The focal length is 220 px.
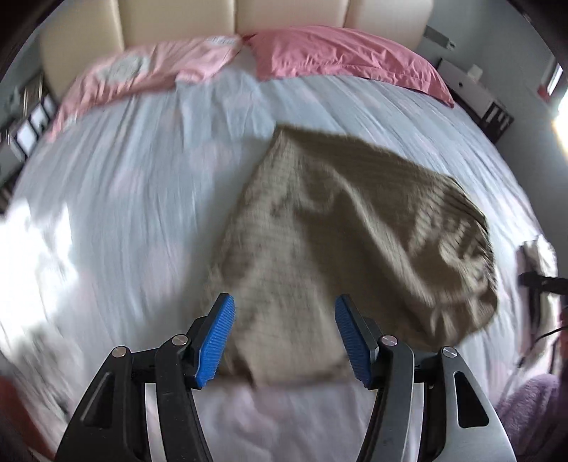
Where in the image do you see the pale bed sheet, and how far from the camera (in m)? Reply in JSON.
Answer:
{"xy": [135, 185], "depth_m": 0.257}

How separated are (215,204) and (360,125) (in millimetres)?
302

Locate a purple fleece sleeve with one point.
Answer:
(533,408)

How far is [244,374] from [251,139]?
311mm

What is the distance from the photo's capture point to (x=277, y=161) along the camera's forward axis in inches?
11.09

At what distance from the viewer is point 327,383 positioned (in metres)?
0.18

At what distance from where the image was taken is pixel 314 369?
175 mm

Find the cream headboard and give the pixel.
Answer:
(248, 17)

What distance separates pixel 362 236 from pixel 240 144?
0.22m

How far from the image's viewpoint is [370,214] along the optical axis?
0.777ft

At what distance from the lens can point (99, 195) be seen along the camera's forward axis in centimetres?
24.5

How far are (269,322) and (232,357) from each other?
0.05 meters

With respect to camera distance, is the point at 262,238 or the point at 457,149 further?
the point at 457,149

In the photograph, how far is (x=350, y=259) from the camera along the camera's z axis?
0.727 feet

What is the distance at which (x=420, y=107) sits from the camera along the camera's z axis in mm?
459

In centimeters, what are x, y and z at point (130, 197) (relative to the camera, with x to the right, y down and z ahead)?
(-21.6, -5.9, 24.8)

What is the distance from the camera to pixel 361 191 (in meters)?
0.25

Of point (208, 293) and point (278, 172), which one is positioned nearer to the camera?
point (208, 293)

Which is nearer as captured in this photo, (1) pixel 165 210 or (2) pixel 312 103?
(1) pixel 165 210

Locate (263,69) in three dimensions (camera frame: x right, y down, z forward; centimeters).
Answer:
(-5.1, -43.8, 43.8)
